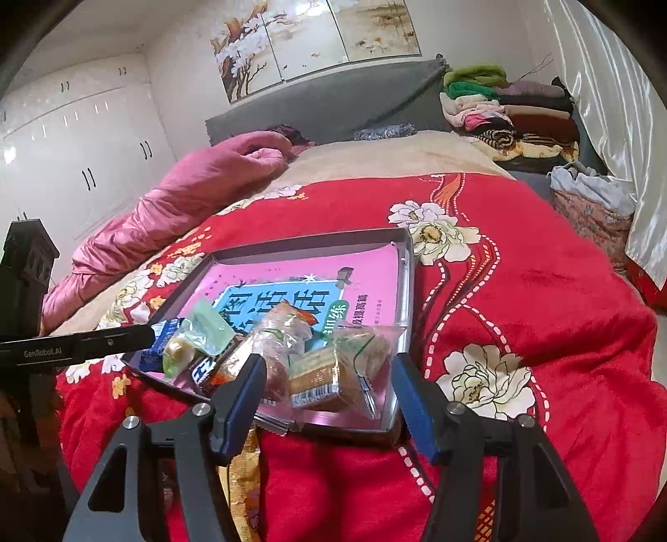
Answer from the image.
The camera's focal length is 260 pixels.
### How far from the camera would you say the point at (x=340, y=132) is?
Approx. 1.692 m

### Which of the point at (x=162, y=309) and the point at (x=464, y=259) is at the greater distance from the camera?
The point at (x=162, y=309)

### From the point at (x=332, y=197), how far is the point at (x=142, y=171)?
Approx. 2.631 m

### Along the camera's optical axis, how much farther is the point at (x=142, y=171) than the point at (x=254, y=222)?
Approx. 1.406 m

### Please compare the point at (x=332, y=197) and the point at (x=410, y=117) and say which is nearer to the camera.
The point at (x=332, y=197)

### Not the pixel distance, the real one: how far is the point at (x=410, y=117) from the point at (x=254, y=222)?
Approx. 1.669 m

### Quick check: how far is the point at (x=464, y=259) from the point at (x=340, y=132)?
Approx. 1.875 m

